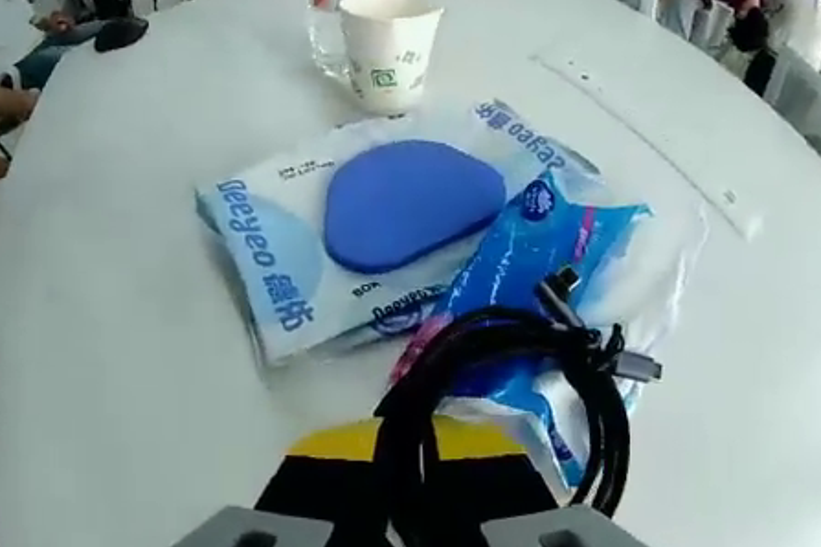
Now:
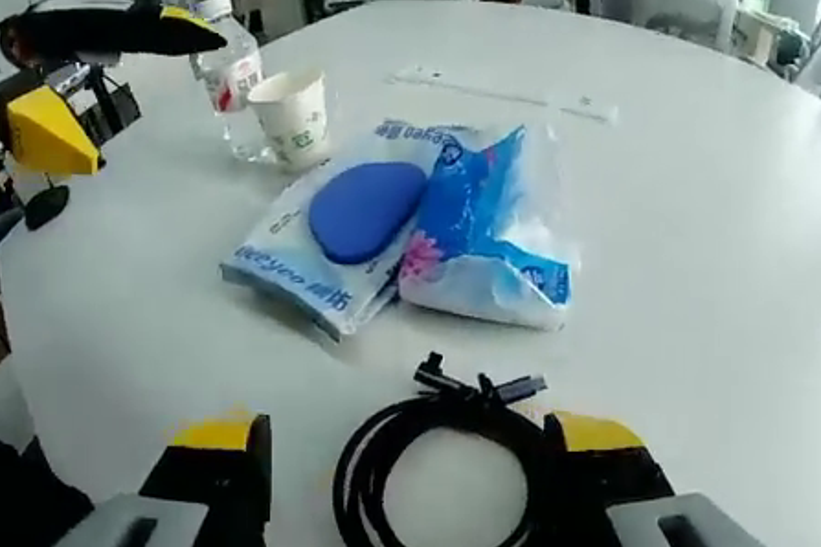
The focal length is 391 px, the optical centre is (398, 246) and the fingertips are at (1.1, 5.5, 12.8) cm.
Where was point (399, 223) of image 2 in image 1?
[439, 242]
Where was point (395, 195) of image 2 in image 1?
[453, 204]
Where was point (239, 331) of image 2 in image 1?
[186, 281]
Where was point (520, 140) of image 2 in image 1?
[634, 226]
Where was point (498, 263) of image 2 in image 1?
[526, 420]
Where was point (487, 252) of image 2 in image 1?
[516, 401]
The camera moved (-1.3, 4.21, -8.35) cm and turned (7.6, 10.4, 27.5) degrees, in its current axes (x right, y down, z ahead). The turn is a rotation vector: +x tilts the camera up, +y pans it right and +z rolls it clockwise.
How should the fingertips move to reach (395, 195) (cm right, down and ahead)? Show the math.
In image 1: (453, 204)
Lens distortion: small
Corrected for the turn = (453, 204) rotated by (-7.6, -10.4, -27.5) degrees = (371, 251)
Shift in y = 251 - 195 = 56 px
Pixels from centre = 251 - 246 = 5 px
Depth = (focal length * move down - pixels from centre * move ahead) / shift = (391 * 4.21 - 5 * (-8.35)) / 56 = (1646.11 - (-41.75)) / 56 = 1687.86 / 56 = 30.1 cm
Right of the camera = (x - centre x) * depth / focal length = (395 - 398) * 30.1 / 391 = -0.2 cm
Down from the camera = (y - centre y) * depth / focal length = (195 - 246) * 30.1 / 391 = -3.9 cm
From the fingertips = (right, down, depth) - fingertips = (-0.2, -3.9, 30.1) - (1.1, 5.5, 12.8) = (-1.3, -9.4, 17.3) cm
If I closed now, would that point be between the fingertips? no
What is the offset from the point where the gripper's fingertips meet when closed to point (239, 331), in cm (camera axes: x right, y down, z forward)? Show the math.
In image 1: (186, 281)
Lens distortion: significant, but it mostly cancels in the depth
Corrected for the turn = (186, 281) rotated by (-7.6, -10.4, -27.5) degrees = (137, 469)
Shift in y = 469 - 331 = 138 px
Pixels from centre = 469 - 246 = 223 px
Depth = (focal length * move down - pixels from centre * move ahead) / shift = (391 * 4.21 - 223 * (-8.35)) / 138 = (1646.11 - (-1862.05)) / 138 = 3508.16 / 138 = 25.4 cm
Right of the camera ~ -11.2 cm
Down from the camera ~ 6.0 cm
From the fingertips = (right, down, depth) - fingertips = (-11.2, 6.0, 25.4) - (1.1, 5.5, 12.8) = (-12.3, 0.5, 12.6) cm
If I closed now, would that point be between the fingertips? no
